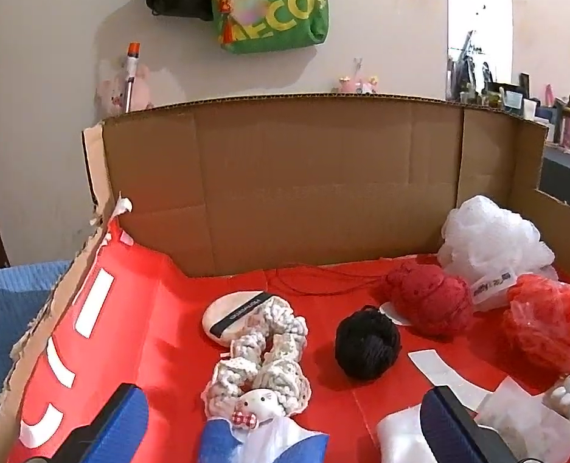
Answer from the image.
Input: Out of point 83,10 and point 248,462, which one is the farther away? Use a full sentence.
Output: As for point 83,10 and point 248,462, the farther away is point 83,10.
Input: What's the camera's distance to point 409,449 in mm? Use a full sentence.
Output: The range from the camera to point 409,449 is 124 millimeters.
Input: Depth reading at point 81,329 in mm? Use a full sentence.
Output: The distance between the lens and point 81,329 is 170 millimeters.
